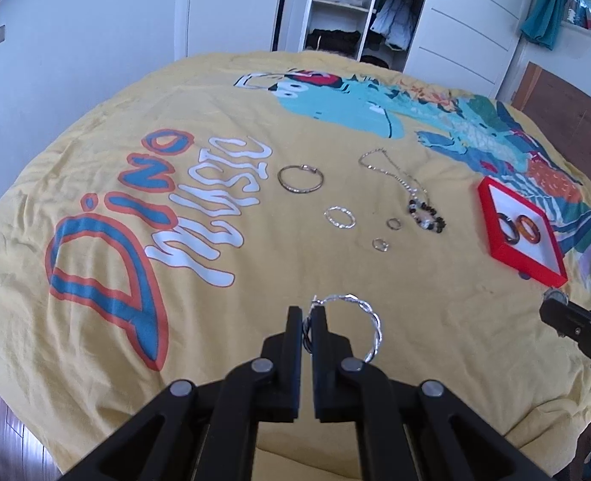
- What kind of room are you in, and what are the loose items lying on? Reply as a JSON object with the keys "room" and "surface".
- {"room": "bedroom", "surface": "a bed with a yellow printed cover"}
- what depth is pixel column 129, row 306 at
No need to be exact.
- Its depth is about 21cm.
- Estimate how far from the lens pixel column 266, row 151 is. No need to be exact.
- 42cm, roughly.
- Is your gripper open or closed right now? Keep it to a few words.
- Nearly closed, gripping a bangle.
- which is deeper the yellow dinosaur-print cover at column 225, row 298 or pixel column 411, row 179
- That would be pixel column 411, row 179.
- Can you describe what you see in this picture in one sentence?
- A black gripper holds a shiny, twisted silver-coloured bangle above a yellow printed bed cover, where other bangles, rings, a necklace and a red-rimmed white box with two round bands in it are laid out.
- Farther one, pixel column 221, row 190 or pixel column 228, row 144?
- Pixel column 228, row 144 is deeper.
